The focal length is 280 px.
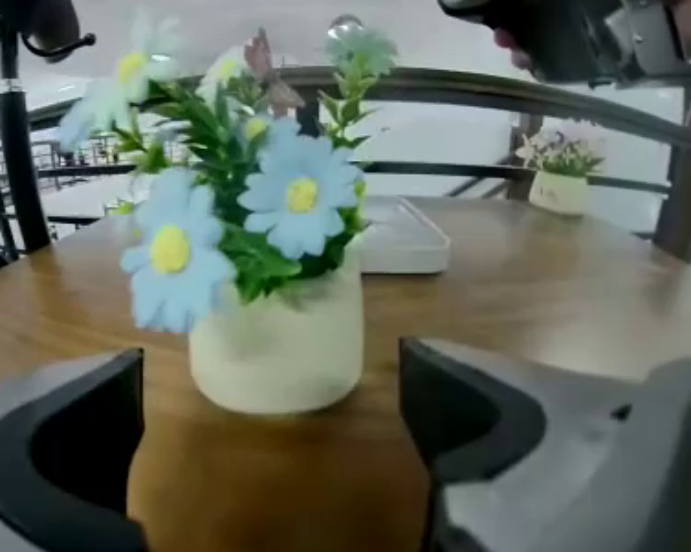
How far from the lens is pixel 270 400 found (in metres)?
0.137

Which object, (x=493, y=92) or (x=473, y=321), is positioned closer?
(x=473, y=321)

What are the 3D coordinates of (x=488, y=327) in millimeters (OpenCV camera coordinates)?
(112, 42, 222)

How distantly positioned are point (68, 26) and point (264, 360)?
0.599 meters

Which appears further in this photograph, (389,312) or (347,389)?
(389,312)

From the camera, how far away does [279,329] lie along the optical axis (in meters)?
0.127

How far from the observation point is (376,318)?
0.734 ft

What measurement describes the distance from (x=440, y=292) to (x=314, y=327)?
0.540 ft

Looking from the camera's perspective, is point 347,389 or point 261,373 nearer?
point 261,373

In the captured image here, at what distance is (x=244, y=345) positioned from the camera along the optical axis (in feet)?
0.417

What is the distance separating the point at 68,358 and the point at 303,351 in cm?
15.7

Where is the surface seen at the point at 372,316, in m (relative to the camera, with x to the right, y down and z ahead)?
(0.022, 0.031, 0.225)

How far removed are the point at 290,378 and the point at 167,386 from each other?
7.3 centimetres

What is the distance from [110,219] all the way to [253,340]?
0.444 m

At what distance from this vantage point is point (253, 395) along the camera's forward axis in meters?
0.135

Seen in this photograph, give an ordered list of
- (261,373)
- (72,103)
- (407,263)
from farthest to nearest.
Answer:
1. (72,103)
2. (407,263)
3. (261,373)

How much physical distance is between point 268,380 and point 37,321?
0.200m

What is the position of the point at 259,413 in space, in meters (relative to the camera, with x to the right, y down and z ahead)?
(-0.041, 0.073, 0.138)

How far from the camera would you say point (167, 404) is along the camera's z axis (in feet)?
0.417

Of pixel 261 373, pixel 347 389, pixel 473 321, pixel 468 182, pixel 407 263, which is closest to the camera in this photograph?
pixel 261 373

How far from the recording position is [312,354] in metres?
0.138

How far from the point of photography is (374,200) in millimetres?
462

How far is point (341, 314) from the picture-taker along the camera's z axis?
143 mm
